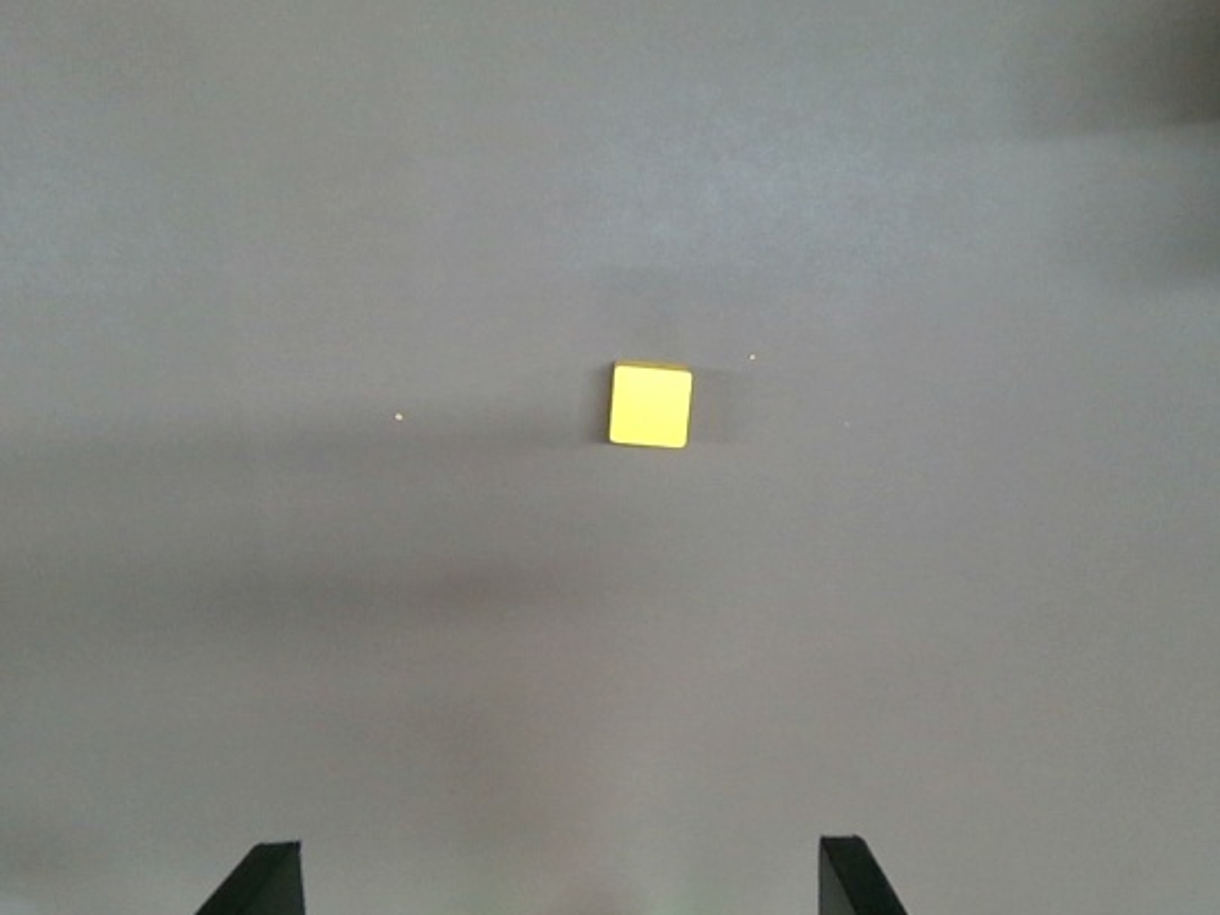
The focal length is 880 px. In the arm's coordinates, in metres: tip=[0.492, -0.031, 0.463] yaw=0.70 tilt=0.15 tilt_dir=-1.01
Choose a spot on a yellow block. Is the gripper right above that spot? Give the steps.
Yellow block: at (651, 391)
Going straight down, the gripper lands at: (611, 447)
Gap right in the picture ≈ 0.028 m
Gap up in the picture ≈ 0.044 m
Picture right, in the arm's axes = (cos(yaw), sin(yaw)) = (cos(0.70), sin(0.70)) = (0.765, 0.644)
Picture up, in the arm's axes = (-sin(yaw), cos(yaw)) = (-0.644, 0.765)
Move = gap right * picture right + gap up * picture up = 0.028 * (0.765, 0.644) + 0.044 * (-0.644, 0.765) = (-0.007, 0.052) m
New position = tip + move = (0.492, -0.031) + (-0.007, 0.052) = (0.485, 0.021) m
Distance to move = sqrt((-0.007)^2 + 0.052^2) = 0.052 m
Lined up (within 0.02 m)? 0.052 >= 0.02, so no
